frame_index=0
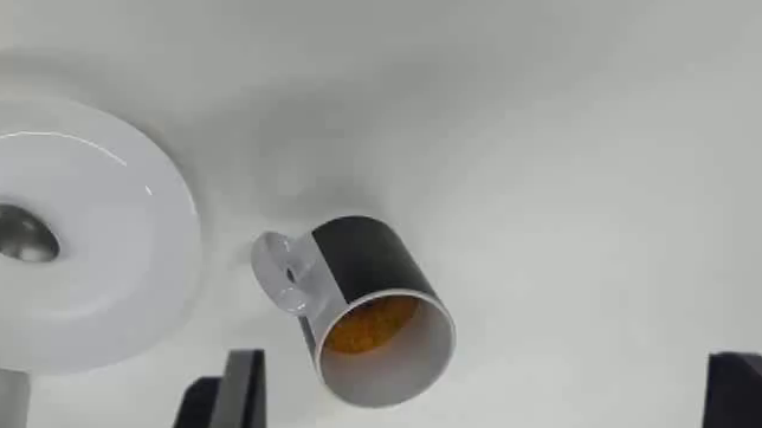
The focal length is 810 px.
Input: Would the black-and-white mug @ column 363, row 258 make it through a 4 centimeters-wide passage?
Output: Nope
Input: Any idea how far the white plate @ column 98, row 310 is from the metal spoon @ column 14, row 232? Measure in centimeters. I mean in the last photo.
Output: 7.9 centimeters
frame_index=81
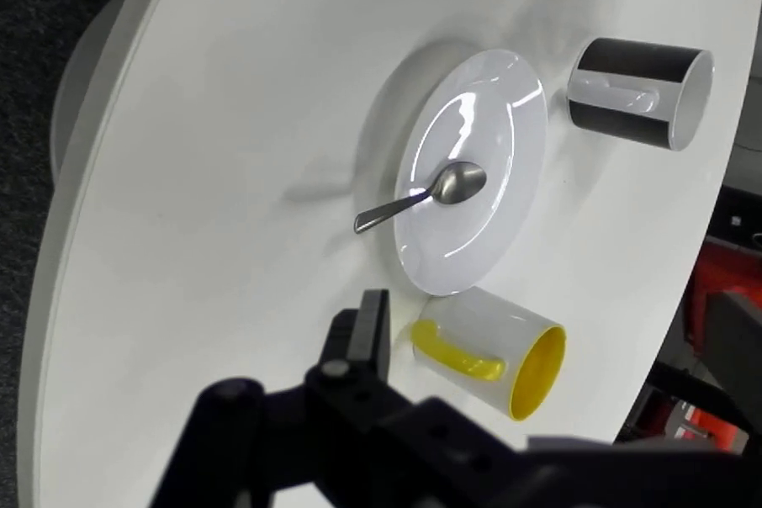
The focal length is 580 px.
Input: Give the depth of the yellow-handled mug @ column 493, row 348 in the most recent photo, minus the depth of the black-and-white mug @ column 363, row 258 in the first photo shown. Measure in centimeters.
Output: -7.2 centimeters
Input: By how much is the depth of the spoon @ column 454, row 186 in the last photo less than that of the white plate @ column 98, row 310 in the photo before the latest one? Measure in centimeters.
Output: 11.6 centimeters
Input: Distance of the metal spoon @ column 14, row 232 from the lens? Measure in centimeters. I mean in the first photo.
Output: 48.8 centimeters
